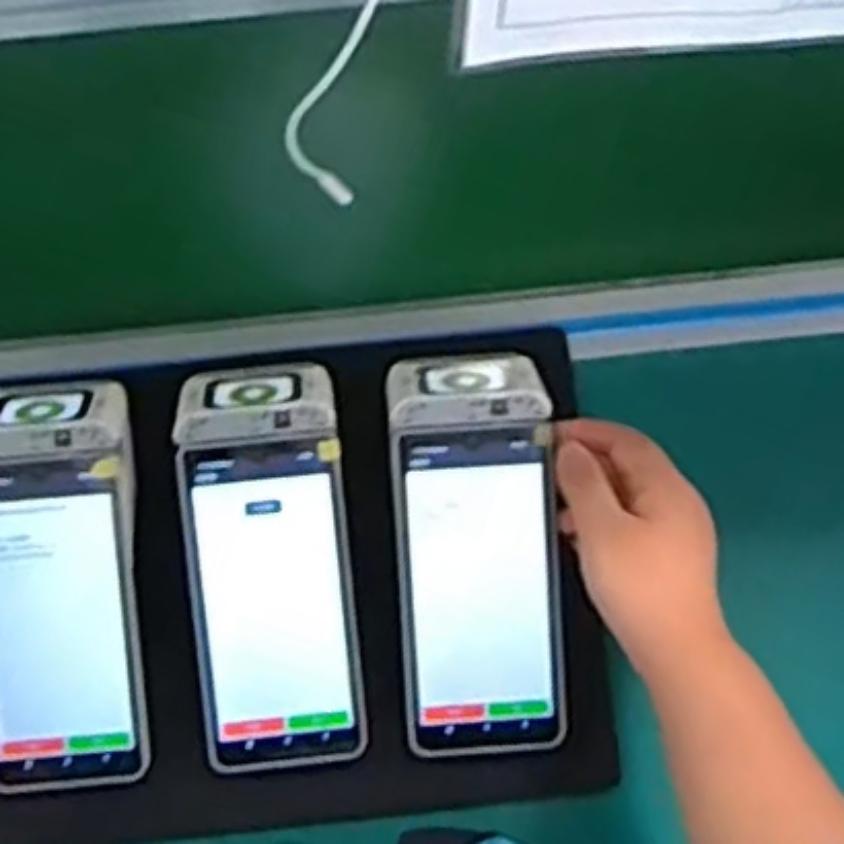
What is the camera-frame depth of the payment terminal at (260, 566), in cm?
63.0
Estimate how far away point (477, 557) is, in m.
0.616
